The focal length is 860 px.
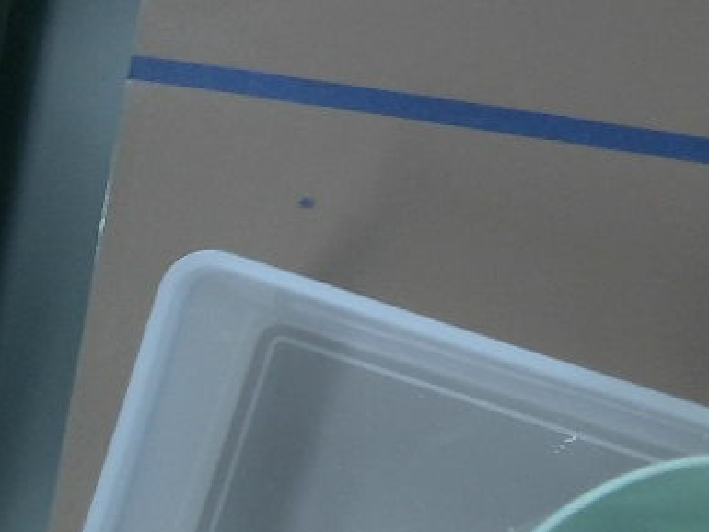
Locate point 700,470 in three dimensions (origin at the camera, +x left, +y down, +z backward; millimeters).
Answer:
(-78, 46, -192)

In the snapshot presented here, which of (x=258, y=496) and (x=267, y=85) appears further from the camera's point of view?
(x=267, y=85)

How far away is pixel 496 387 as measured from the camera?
0.318 m

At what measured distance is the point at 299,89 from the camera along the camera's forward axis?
1.115 feet

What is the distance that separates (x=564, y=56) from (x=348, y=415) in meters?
0.159

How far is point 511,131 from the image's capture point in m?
0.332

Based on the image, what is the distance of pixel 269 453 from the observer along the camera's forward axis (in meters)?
0.320

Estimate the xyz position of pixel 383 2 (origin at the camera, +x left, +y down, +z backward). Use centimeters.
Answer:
(-1.1, -10.2, -34.3)

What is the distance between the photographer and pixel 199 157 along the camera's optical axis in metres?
0.339

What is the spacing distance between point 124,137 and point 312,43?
0.083 m

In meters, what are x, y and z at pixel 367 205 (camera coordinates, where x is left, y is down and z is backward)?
(-0.005, -0.023, -0.332)

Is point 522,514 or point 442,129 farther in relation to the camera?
point 442,129

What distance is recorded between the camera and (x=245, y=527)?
317 millimetres

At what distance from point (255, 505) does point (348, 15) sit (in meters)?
0.193

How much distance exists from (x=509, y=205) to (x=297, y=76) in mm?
96

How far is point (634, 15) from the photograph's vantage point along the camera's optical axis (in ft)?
1.100

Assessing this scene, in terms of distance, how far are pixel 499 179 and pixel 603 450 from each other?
108mm

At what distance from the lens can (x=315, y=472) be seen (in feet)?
1.044

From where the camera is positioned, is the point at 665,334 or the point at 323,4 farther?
the point at 323,4

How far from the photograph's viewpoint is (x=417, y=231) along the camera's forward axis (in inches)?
12.97

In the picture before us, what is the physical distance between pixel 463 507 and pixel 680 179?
0.147 m
